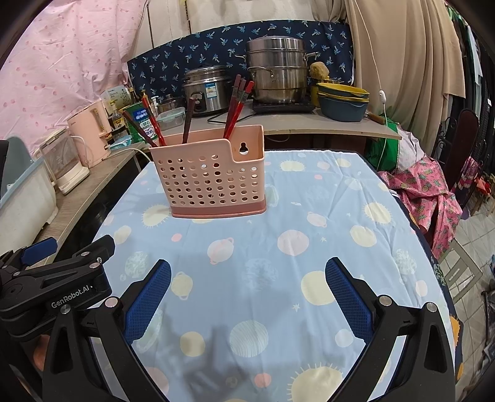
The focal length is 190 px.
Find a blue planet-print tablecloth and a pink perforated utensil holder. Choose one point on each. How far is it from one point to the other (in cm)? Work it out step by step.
Blue planet-print tablecloth: pixel (278, 247), depth: about 28.2 cm
Pink perforated utensil holder: pixel (213, 179), depth: about 30.0 cm
Difference across the image: about 14.5 cm
Depth difference = 30.0 - 28.2 = 1.8 cm
Total distance = sqrt(difference across the image^2 + depth difference^2) = sqrt(14.5^2 + 1.8^2) = 14.6 cm
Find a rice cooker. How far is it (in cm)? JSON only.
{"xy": [207, 90], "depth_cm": 77.1}
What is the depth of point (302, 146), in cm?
73.9
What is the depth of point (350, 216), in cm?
31.4
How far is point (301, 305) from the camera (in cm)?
21.3
